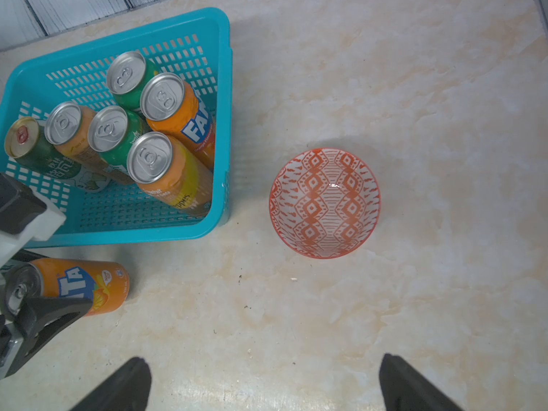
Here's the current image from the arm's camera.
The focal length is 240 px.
Depth of the spot at pixel x=257, y=150 from the viewer?
Answer: 35.5 centimeters
Q: distance between the spot at pixel x=347, y=325 and the spot at pixel x=257, y=150?
Answer: 24.2 centimeters
How far is the spot at pixel x=172, y=28 away from the spot at pixel x=159, y=395?
Answer: 43.9 centimeters
Tell me the distance between the camera and the spot at pixel x=159, y=395.
Answer: 29.9 centimeters
Depth estimate for the spot at pixel x=347, y=389, please.
Answer: 25.8 centimeters
